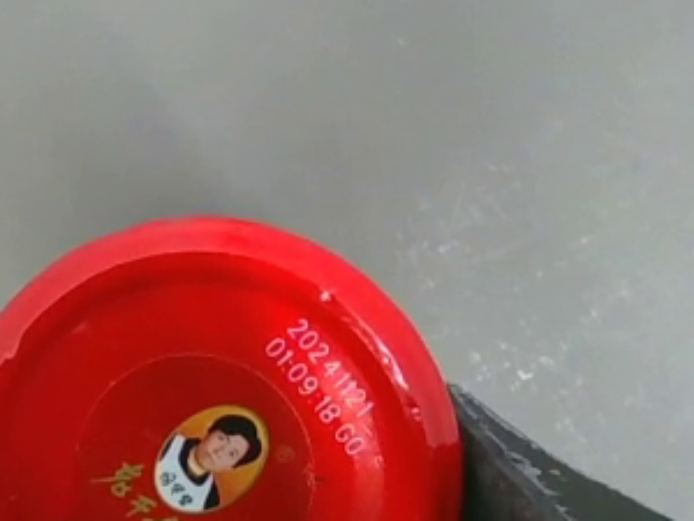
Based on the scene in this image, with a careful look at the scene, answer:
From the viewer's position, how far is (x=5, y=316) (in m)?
0.111

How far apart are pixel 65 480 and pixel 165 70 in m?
0.157

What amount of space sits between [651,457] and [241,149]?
0.137 metres

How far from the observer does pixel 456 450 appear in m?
0.117

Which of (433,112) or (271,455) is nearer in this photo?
(271,455)

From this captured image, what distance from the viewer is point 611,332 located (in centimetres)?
25.1

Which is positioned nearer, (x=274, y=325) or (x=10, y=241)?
(x=274, y=325)

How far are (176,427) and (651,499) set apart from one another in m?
0.176

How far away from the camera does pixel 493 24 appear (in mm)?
251

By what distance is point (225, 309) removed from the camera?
0.113 meters

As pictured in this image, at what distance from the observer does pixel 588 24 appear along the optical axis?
252mm

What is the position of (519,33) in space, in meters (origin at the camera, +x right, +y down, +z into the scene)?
(0.045, -0.061, 0.251)

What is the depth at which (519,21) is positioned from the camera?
25.1 cm

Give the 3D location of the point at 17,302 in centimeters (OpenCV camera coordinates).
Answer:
(-4.2, 0.5, 11.2)

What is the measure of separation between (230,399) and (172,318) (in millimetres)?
13

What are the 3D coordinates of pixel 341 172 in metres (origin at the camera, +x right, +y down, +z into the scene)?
(-0.002, -0.024, 0.248)

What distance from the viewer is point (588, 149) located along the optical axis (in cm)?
25.2

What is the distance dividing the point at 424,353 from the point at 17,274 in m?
0.160

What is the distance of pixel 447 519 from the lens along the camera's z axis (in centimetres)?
11.6

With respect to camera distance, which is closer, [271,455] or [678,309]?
[271,455]
